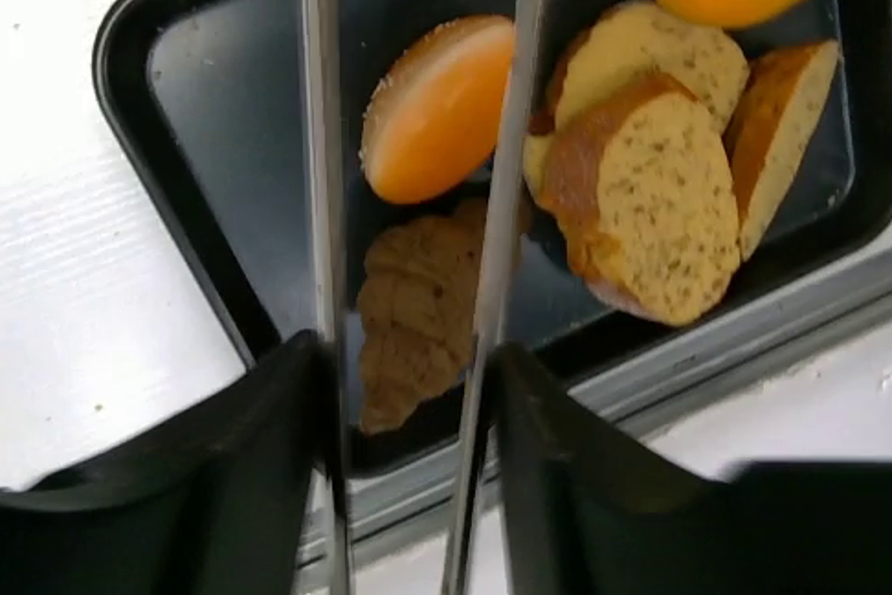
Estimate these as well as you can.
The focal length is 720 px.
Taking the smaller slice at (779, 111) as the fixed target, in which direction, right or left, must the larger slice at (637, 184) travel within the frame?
right
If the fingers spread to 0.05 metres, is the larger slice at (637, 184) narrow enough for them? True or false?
False
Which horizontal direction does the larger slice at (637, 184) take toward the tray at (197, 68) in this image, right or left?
left
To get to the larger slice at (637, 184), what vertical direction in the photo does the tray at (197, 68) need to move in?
down
